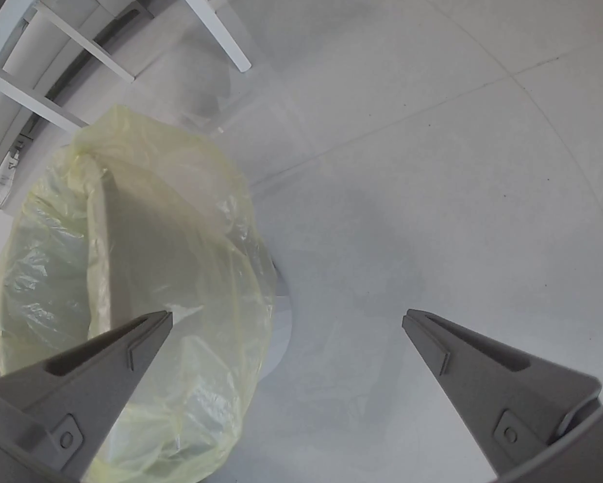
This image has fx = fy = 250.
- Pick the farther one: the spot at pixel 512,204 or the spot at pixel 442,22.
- the spot at pixel 442,22
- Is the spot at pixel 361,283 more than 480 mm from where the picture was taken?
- no
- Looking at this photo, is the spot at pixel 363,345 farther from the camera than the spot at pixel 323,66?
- no
